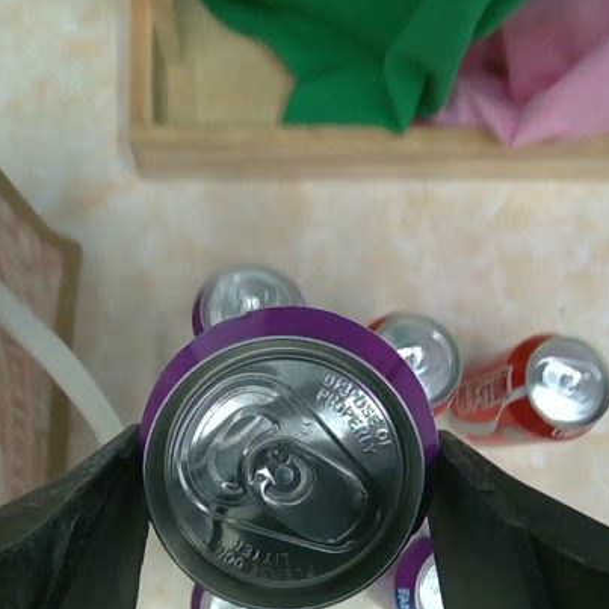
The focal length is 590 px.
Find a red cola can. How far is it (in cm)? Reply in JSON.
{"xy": [422, 340], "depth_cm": 32.7}
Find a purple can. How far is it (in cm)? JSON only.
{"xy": [290, 431], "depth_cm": 12.5}
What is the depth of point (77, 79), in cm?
45.3
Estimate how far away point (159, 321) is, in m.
0.426
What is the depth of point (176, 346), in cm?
42.4
